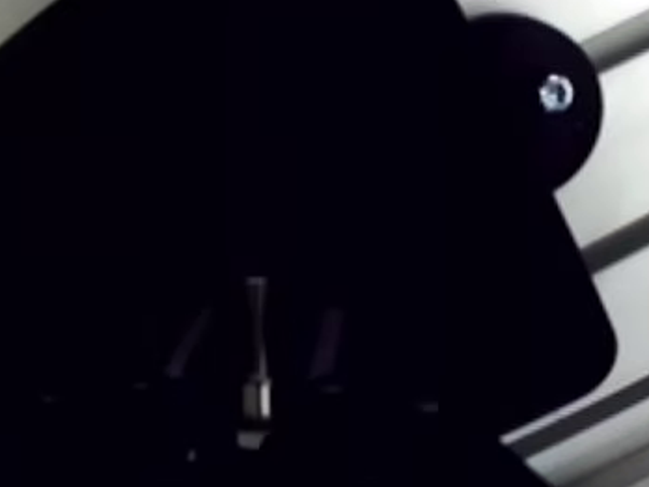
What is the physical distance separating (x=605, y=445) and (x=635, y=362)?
3.3cm

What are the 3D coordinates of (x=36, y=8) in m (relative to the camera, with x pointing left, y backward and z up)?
(0.072, -0.160, 0.058)

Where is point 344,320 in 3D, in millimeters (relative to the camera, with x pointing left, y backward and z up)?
(-5, -174, -19)

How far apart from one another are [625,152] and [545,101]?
0.032 meters

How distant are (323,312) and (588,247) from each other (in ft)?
0.243

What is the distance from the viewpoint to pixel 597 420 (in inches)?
8.05

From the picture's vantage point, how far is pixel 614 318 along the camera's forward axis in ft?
0.616

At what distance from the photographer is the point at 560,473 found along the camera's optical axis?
0.212 m

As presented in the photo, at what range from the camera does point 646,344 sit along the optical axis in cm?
19.0

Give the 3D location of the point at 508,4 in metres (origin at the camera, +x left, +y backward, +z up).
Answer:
(-0.042, -0.156, 0.056)

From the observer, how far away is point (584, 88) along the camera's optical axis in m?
0.152

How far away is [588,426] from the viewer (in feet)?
0.673

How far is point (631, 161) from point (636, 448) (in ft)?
0.323

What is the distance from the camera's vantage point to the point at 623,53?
16.1 cm

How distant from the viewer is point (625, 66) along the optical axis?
16.0cm

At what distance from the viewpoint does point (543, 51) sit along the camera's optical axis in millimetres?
151

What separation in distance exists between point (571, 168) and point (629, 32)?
1.55 inches
